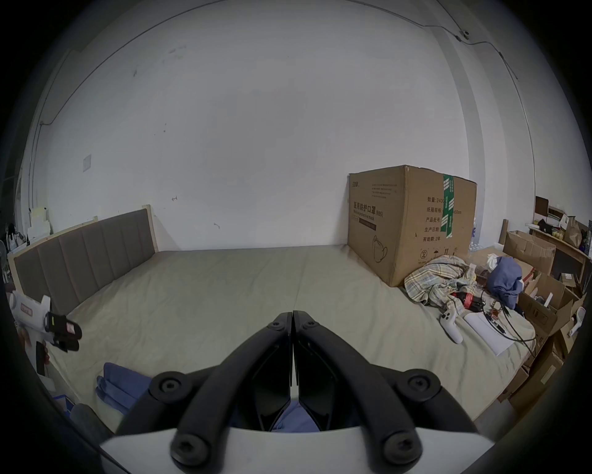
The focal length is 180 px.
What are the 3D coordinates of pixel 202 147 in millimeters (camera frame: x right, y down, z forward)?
(-641, -616, 987)

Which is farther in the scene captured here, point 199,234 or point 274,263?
point 199,234

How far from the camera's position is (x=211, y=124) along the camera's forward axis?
946mm

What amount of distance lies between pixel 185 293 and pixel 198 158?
892mm

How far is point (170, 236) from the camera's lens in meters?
1.13

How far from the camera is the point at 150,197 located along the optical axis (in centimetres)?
103.7

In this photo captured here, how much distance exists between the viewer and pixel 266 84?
88.7cm

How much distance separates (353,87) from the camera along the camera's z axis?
35.86 inches

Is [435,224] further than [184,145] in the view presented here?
No

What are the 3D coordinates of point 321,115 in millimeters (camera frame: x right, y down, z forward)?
(169, -806, 977)

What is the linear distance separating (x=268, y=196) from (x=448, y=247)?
107.1cm

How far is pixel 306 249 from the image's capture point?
112.0cm

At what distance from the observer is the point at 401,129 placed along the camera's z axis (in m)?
1.01

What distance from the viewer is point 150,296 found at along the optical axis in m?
0.55

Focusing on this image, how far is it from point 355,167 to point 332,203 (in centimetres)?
30.4

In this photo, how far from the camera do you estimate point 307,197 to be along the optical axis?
113.4 cm

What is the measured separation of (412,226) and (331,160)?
0.71 meters

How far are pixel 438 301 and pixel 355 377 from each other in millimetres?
653

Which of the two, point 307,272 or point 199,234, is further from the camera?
point 199,234

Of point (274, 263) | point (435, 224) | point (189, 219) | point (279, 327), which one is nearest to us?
point (279, 327)

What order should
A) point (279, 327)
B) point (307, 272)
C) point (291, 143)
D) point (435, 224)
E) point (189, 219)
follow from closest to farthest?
point (279, 327) → point (435, 224) → point (307, 272) → point (291, 143) → point (189, 219)

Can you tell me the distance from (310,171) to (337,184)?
0.20 metres

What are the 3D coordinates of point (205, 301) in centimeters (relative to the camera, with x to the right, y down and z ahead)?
(-34.2, 24.1, 57.5)
